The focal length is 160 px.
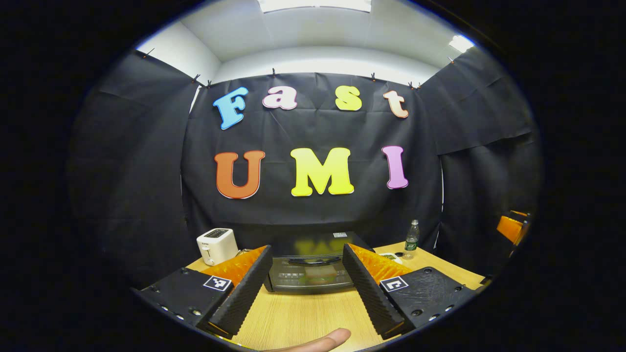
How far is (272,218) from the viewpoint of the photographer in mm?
750

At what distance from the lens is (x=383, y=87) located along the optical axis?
93.3 cm

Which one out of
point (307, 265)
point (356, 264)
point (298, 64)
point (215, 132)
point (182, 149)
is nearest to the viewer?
point (356, 264)

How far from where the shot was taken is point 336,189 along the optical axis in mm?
796

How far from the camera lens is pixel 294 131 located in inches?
33.68

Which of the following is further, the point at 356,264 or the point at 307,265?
the point at 307,265

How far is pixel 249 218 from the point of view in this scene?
743mm

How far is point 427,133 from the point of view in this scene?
814mm

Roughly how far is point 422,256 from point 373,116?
3.118 ft

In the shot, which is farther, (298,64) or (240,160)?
(298,64)

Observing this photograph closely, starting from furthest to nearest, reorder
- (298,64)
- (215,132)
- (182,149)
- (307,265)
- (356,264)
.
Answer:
(298,64)
(215,132)
(182,149)
(307,265)
(356,264)

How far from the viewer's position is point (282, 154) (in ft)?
2.703

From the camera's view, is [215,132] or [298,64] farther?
[298,64]

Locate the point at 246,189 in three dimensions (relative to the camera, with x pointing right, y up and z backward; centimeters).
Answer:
(-33.5, -6.4, -76.6)

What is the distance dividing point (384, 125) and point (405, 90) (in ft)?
1.699

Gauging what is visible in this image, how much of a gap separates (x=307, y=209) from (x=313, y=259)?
1.418 feet

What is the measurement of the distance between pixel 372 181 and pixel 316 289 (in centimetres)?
65.3

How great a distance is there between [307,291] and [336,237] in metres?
0.230

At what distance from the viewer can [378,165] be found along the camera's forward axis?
0.812 metres

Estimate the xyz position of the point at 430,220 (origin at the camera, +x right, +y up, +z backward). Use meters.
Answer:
(0.747, -0.291, -0.732)

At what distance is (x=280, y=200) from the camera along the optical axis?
0.770m

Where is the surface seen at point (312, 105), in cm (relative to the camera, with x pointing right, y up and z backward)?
(1.5, 52.9, -88.6)

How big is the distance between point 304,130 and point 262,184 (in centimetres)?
41.7
